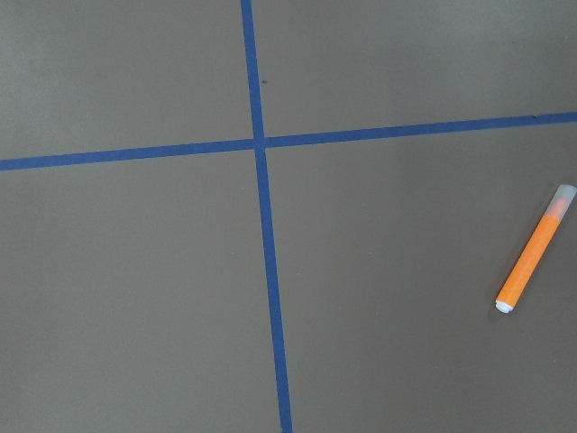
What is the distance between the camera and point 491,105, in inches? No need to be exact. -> around 16 inches
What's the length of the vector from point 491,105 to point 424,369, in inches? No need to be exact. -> around 10 inches
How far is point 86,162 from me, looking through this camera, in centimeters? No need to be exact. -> around 39 centimeters
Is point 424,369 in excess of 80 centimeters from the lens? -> no
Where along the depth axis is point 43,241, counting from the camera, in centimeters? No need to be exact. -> around 38 centimeters
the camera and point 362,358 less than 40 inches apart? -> yes
